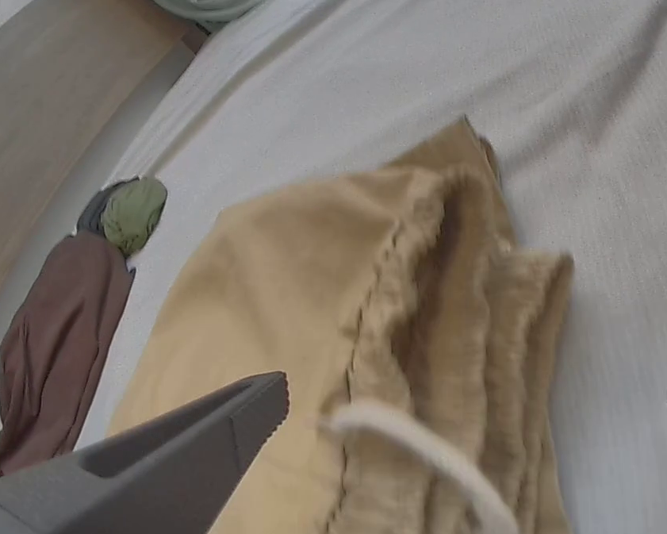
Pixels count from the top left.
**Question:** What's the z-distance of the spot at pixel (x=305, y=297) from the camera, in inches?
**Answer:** The camera is 7.4 in from the spot at pixel (x=305, y=297).

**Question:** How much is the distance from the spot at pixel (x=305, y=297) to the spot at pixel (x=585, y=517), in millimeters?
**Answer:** Somewhere around 135 mm.

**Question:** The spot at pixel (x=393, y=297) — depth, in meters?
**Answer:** Around 0.125 m.

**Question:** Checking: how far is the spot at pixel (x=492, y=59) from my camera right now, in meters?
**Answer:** Estimated at 0.213 m.

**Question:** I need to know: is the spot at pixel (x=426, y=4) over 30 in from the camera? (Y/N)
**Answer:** N

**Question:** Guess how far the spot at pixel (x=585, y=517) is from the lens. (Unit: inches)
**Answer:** The spot at pixel (x=585, y=517) sits about 3.7 in away.

